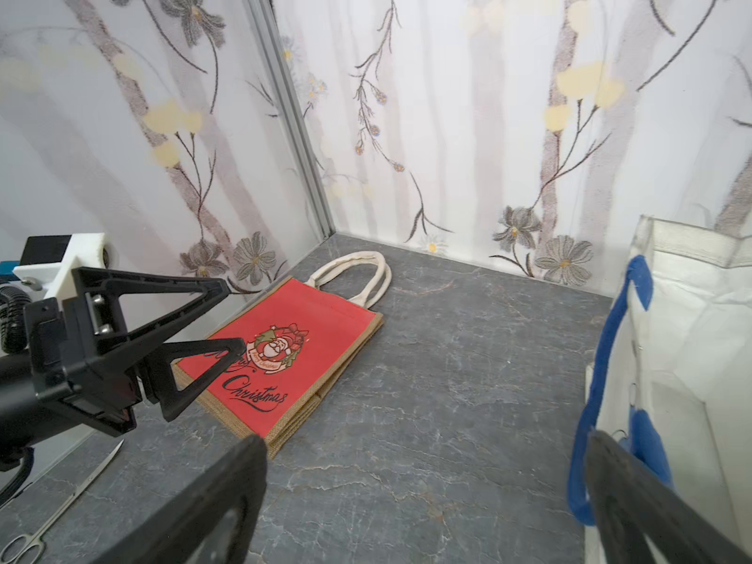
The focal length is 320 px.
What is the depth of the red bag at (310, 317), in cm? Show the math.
True span ≈ 40.2 cm
Edges: (221, 420), (368, 251)
Span in the image = √((368 - 221)² + (420 - 251)²) = 224 px
Distance from the camera = focal length × true span / span in the image = 320 × 40.2 / 224 = 57.4 cm
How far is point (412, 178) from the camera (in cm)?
67.2
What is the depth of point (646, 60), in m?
0.410
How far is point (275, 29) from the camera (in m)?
0.633
